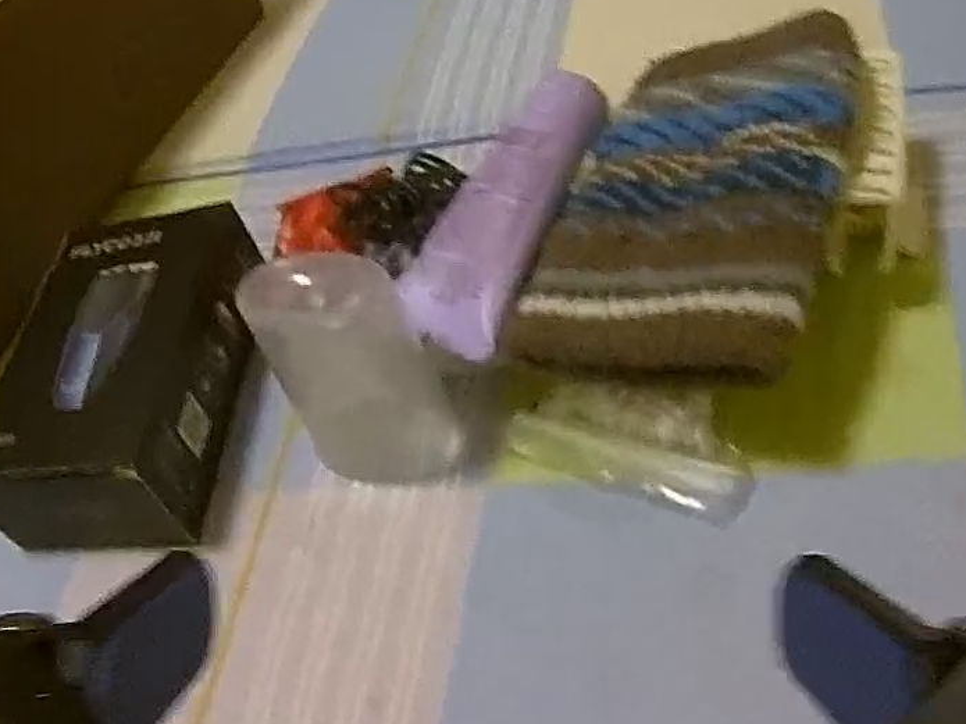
Can you tell me whether the frosted plastic cup or the striped knitted cloth @ x=687, y=245 is smaller in real life?
A) the striped knitted cloth
B) the frosted plastic cup
B
To be placed on the purple tube, does the frosted plastic cup have to go down or up in the frame?
A) down
B) up
B
Looking at the picture, would you say the striped knitted cloth @ x=687, y=245 is left or right of the frosted plastic cup?
A) left
B) right
B
If the robot picked up the purple tube, which horizontal direction would it need to carry it to reach the striped knitted cloth @ x=687, y=245?
A) left
B) right
B
